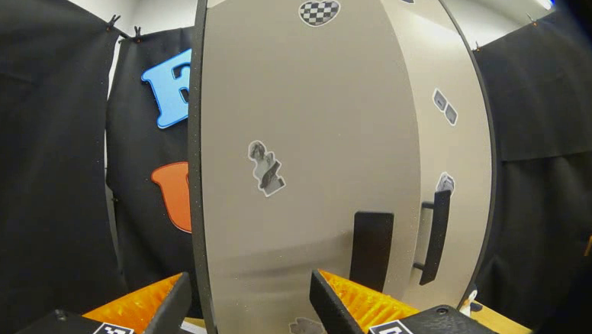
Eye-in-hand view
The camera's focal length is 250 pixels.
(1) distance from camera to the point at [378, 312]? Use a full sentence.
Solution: The range from the camera to the point at [378, 312] is 9.5 cm.
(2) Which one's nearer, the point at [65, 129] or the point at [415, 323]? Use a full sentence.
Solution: Of the two, the point at [65, 129] and the point at [415, 323], the one nearest the camera is the point at [415, 323].
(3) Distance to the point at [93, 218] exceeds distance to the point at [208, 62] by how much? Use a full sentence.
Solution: The difference in camera distance, the point at [93, 218] minus the point at [208, 62], is 34.9 cm.
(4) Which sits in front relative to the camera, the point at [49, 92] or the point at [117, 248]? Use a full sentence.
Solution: Between the point at [49, 92] and the point at [117, 248], the one closer to the camera is the point at [49, 92].
